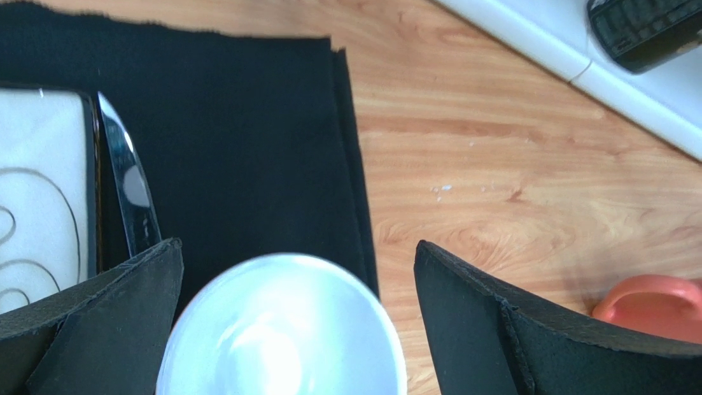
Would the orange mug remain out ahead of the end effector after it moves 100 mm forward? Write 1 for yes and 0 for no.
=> 0
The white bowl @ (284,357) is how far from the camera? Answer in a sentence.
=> From the viewpoint of this photo, the white bowl is 229 mm away.
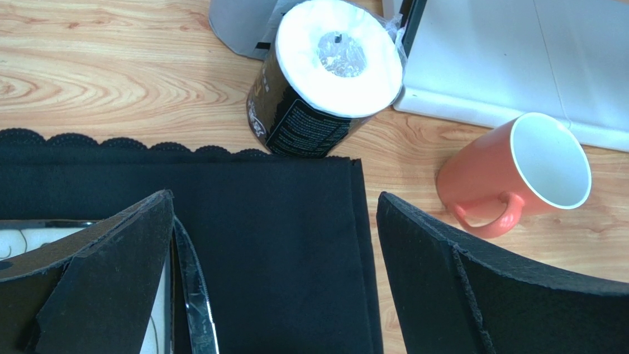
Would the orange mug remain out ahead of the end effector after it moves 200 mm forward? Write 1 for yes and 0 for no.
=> 0
